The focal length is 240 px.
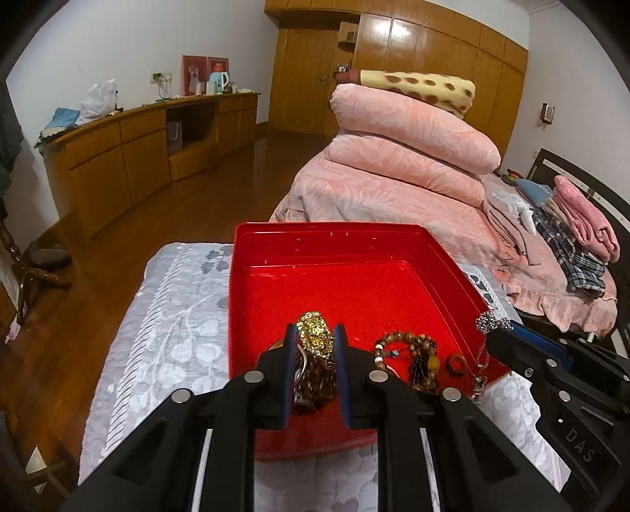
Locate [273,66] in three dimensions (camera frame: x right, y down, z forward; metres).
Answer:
(-0.636, -3.090, 2.714)

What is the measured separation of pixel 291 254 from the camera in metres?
0.300

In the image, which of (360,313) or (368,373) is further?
(360,313)

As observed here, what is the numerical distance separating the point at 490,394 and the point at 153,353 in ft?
1.202

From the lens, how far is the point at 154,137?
1.116 metres

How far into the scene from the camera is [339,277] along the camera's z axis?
312 mm

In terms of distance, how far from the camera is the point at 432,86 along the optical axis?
590 millimetres

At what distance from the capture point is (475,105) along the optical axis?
202.8cm

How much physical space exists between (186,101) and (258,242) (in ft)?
5.572

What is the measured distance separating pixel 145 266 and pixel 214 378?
39.03 inches

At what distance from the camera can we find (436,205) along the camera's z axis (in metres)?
0.713

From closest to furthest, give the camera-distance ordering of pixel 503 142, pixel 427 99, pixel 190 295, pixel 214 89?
pixel 190 295
pixel 427 99
pixel 214 89
pixel 503 142

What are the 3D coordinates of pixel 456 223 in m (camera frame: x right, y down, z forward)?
(0.442, -0.141, 0.660)

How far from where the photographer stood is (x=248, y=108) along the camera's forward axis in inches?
79.13

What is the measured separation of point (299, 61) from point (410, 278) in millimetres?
3813

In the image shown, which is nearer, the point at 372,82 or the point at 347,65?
the point at 372,82

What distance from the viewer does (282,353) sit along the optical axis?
96mm

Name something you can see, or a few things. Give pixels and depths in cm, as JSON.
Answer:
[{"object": "brown beads", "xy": [315, 378], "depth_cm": 17.8}, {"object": "gold pendant", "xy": [313, 331], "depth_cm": 12.0}, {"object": "red box", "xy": [433, 269], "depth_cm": 29.8}, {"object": "red tray", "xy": [331, 232], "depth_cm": 29.2}]
